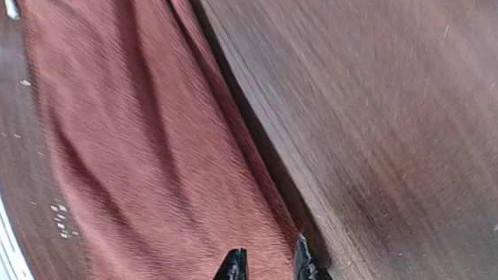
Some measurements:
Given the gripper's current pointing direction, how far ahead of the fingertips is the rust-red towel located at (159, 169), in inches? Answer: 2.6 inches
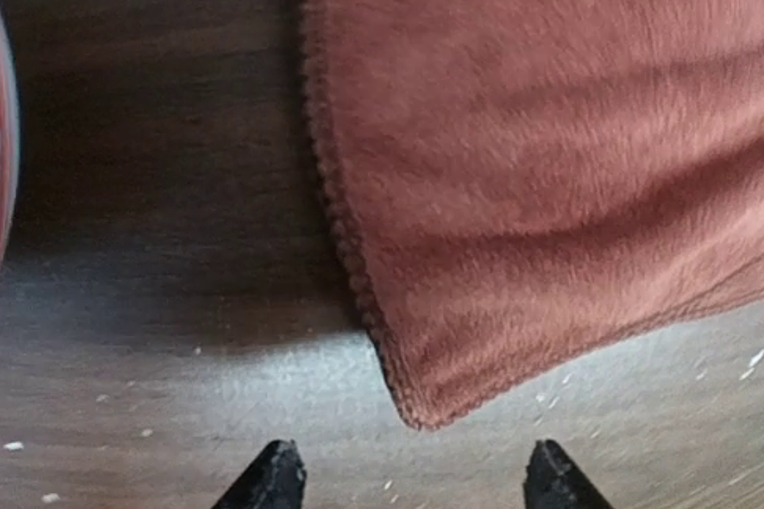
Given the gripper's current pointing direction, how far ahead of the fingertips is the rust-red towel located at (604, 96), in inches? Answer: 3.1 inches
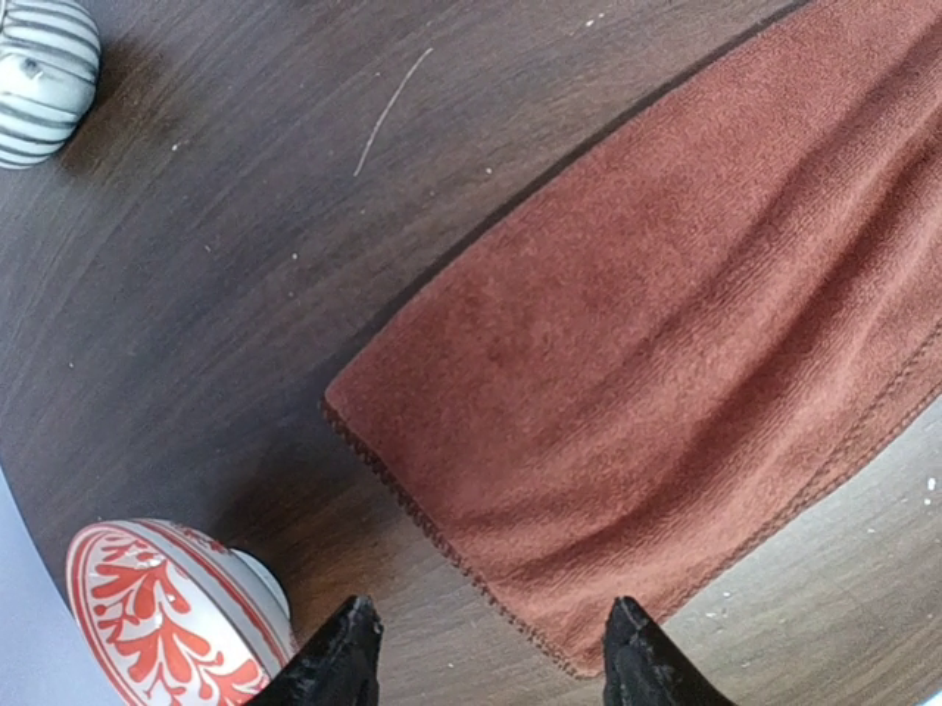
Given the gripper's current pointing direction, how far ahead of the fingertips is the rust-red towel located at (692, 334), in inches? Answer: 3.0 inches
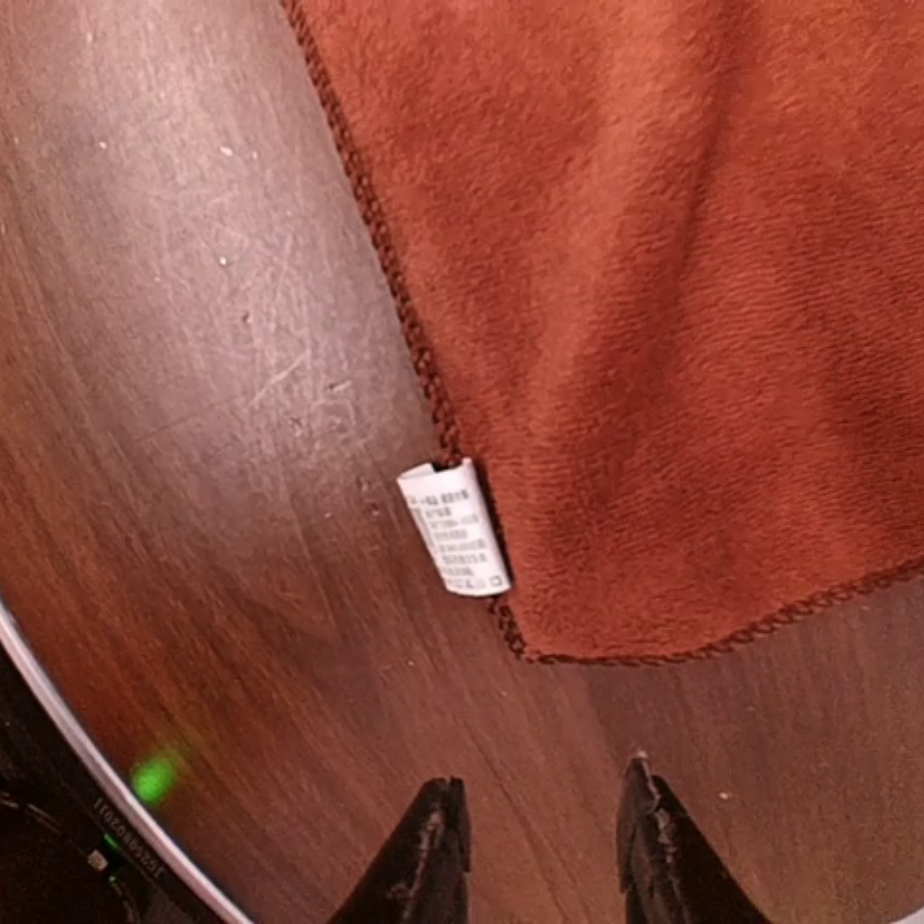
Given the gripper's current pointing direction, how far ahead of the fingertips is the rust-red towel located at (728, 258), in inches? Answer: 2.3 inches
